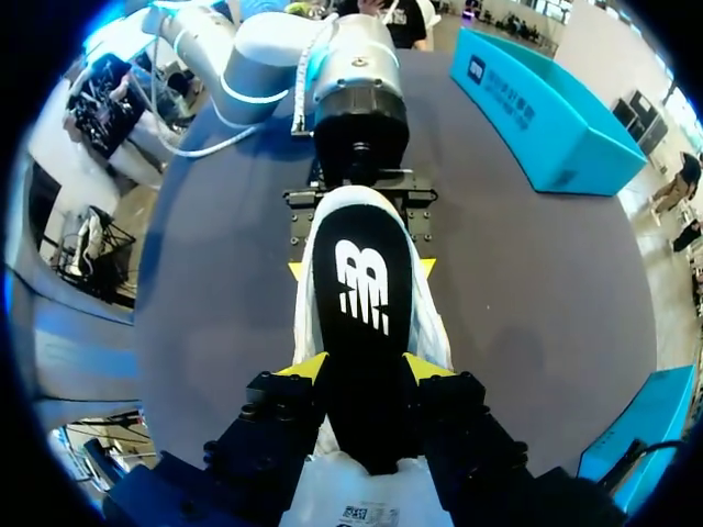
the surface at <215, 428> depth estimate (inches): 7
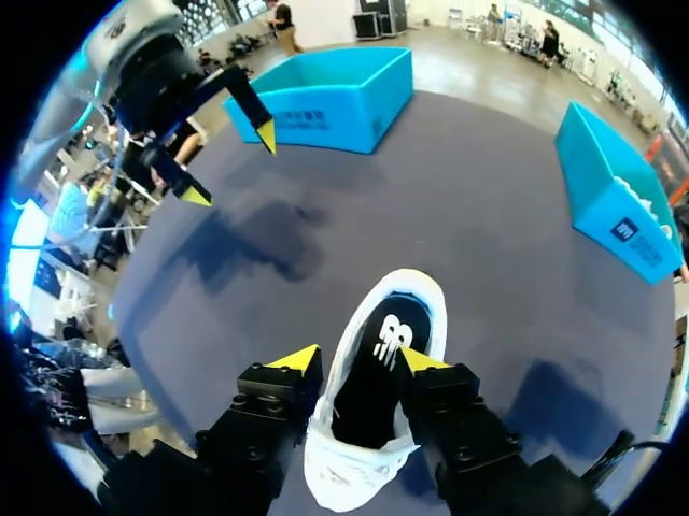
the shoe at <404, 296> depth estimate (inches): 7
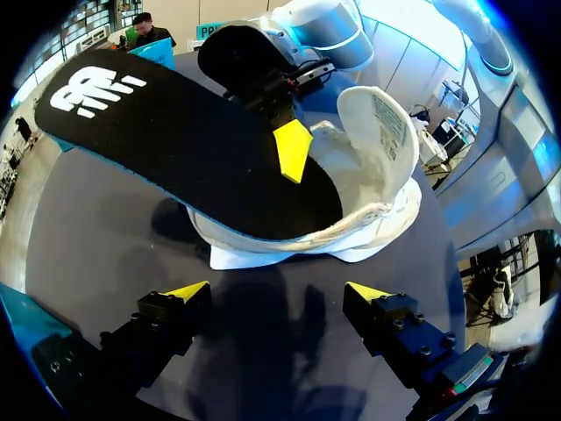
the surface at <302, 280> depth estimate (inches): 7
